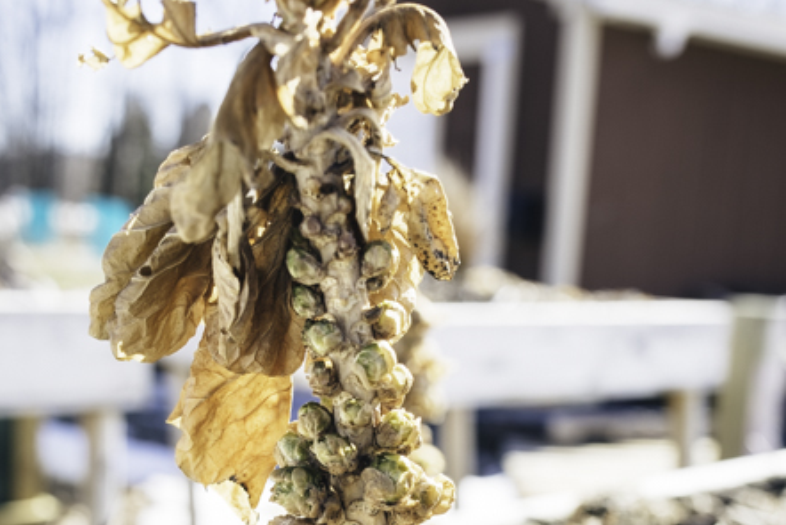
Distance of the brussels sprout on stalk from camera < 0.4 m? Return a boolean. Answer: false
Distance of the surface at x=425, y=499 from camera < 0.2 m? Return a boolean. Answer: false
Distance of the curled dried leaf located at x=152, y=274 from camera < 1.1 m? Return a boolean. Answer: true
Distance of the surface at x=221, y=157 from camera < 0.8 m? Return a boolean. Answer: true
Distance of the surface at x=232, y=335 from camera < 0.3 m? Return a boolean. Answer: false
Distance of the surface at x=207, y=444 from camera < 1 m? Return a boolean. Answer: true
